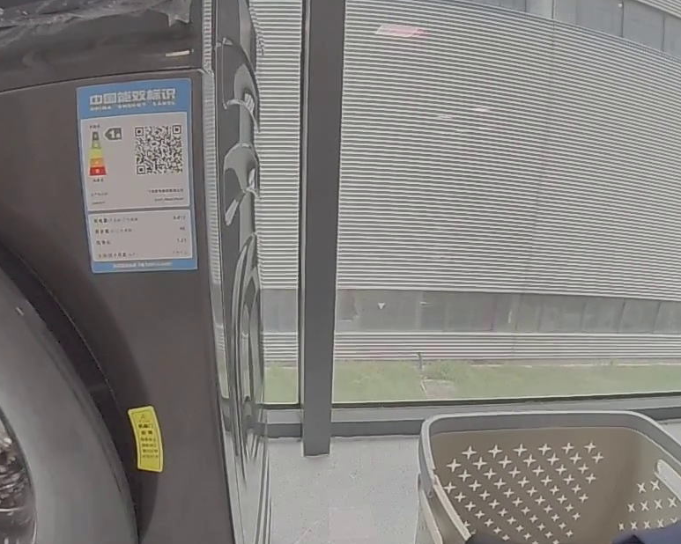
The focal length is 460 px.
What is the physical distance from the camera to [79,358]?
0.827 ft

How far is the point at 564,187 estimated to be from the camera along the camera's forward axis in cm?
112.4

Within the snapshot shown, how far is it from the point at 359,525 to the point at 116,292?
0.750 m

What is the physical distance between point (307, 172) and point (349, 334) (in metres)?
0.441

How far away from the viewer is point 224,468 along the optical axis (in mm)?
306

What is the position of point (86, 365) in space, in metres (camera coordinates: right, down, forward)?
(-0.158, 0.053, 0.259)

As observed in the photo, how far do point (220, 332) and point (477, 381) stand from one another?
1.073m

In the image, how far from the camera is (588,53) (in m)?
1.049

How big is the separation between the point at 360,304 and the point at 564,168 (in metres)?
0.622

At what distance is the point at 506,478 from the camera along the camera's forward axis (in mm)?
613

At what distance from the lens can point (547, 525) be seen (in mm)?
640

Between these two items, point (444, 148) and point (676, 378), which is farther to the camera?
point (676, 378)

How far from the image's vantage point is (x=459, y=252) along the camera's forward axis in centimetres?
113.0

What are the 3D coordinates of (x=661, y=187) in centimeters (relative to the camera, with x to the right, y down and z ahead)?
(89.2, -27.1, 115.6)

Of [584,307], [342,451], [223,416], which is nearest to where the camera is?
[223,416]

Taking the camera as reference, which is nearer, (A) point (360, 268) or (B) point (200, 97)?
(B) point (200, 97)

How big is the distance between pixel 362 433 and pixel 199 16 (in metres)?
1.052

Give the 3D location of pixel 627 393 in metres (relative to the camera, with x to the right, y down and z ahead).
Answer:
(0.935, 0.354, 1.308)

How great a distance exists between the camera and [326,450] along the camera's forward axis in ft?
3.414

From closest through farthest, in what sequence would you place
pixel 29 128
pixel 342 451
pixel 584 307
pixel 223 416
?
1. pixel 29 128
2. pixel 223 416
3. pixel 342 451
4. pixel 584 307

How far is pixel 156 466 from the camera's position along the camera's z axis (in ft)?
0.974

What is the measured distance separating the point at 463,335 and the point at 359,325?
0.284 metres

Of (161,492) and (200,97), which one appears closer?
(200,97)
